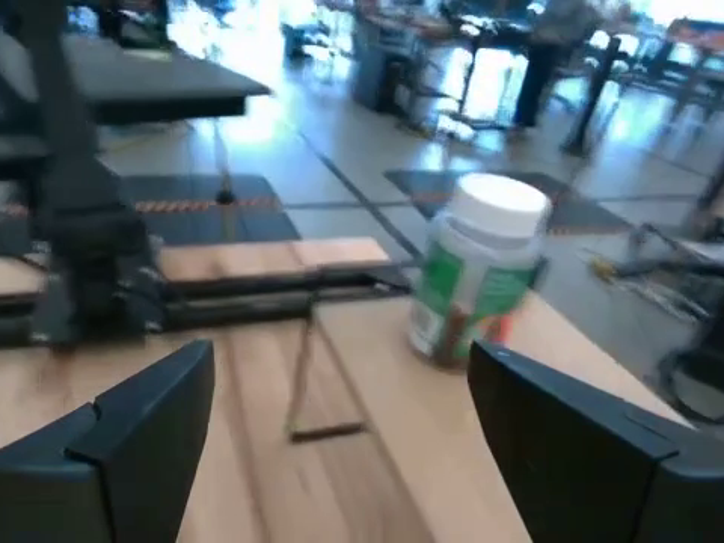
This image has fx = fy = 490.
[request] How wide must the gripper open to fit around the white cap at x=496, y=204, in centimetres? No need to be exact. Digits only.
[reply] 5
